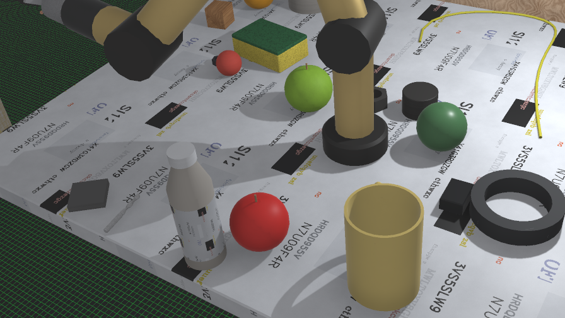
In this picture, how far from the camera is the mug at (383, 257)?
a) 48.0 inches
b) 25.2 inches
c) 13.2 inches
b
Which has the larger distance to the camera, the ball at (228, 63) or point (168, 317)?
a) the ball at (228, 63)
b) point (168, 317)
b
What's the distance from my viewpoint to the block at (219, 14)?
a) 47.7 inches
b) 89.9 inches
a
As seen in the photo, which lies farther from the camera: point (340, 110) or point (243, 6)?
a) point (243, 6)
b) point (340, 110)
a
Tell me how far into the scene point (212, 164) sits, measured from the camera.
a) 35.9 inches
b) 52.5 inches
a
Please estimate how far the ball at (228, 63) lies from the block at (219, 14).
a) 5.0 inches
b) 7.3 inches
c) 10.7 inches
b
What's the length of the vector from the mug at (383, 257) to point (168, 317)?
a) 28.7 inches
b) 42.6 inches
b
Camera distance of point (278, 214)?
a) 44.9 inches
b) 68.9 inches
c) 29.3 inches
d) 105.8 inches
c
